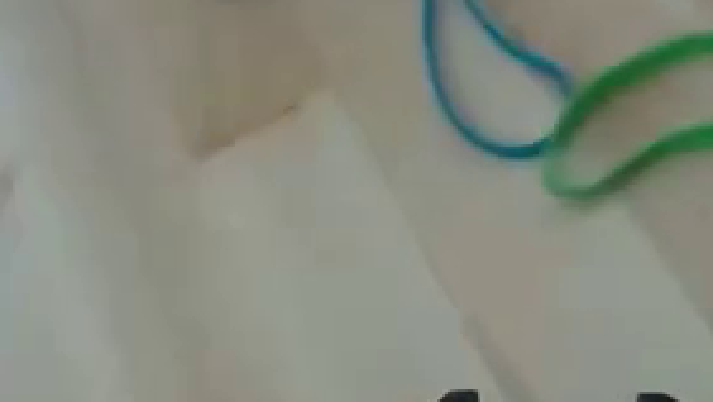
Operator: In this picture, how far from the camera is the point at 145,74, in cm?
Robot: Around 25.3 cm.
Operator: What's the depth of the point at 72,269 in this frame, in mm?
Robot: Depth: 235 mm.
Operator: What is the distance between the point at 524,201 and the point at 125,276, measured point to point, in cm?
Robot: Around 10.8 cm.
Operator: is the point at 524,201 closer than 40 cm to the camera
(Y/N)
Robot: Y
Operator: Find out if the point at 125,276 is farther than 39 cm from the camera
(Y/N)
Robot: N
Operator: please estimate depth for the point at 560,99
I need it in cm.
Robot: Around 20.0 cm.
